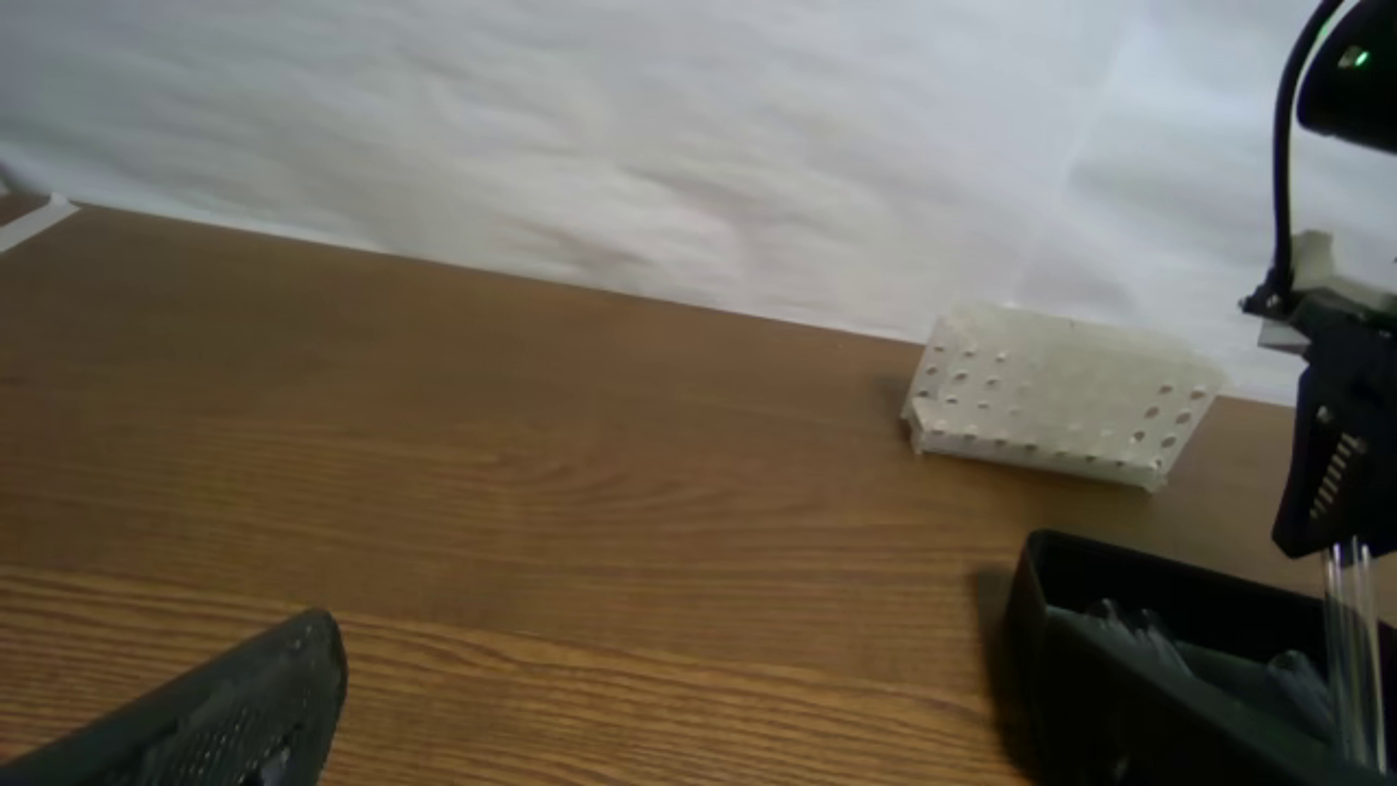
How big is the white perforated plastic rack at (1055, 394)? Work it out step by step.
Real size ≈ 18.7 cm
Edge pixels: (917, 371), (1199, 419)
Size in the image = √((1199 − 917)² + (419 − 371)²) = 286 px
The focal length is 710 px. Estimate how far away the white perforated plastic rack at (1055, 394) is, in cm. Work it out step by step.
Distance from the camera = focal length × real size / size in the image = 710 × 18.7 / 286 = 46.4 cm
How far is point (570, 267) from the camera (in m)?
0.631
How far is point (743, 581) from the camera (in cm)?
35.3
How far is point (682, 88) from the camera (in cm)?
55.5
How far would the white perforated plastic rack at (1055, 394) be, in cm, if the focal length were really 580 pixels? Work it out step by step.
Distance from the camera = focal length × real size / size in the image = 580 × 18.7 / 286 = 37.9 cm
